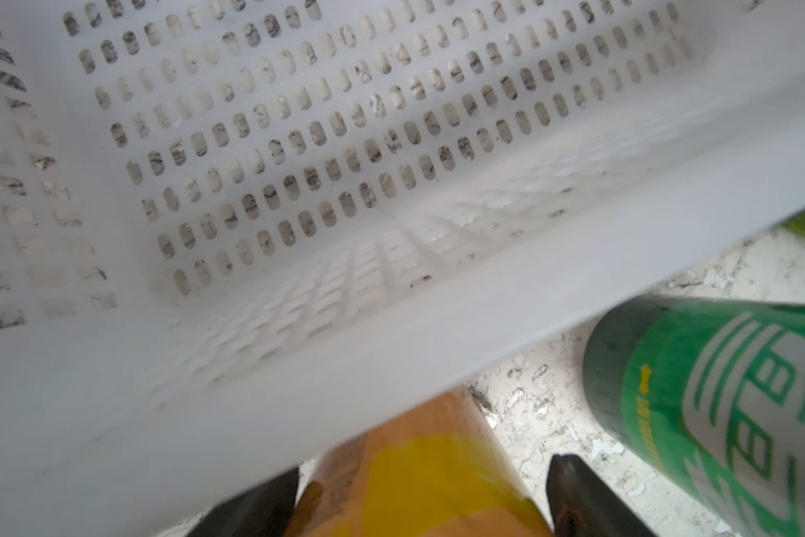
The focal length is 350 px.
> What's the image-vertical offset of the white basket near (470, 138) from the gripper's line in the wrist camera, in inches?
2.6 inches up
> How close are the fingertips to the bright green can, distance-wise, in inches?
3.3 inches
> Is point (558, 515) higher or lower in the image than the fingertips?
lower
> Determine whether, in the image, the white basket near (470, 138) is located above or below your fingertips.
above
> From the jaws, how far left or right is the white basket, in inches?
0.9 inches to the right
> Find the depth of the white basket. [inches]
6.2 inches
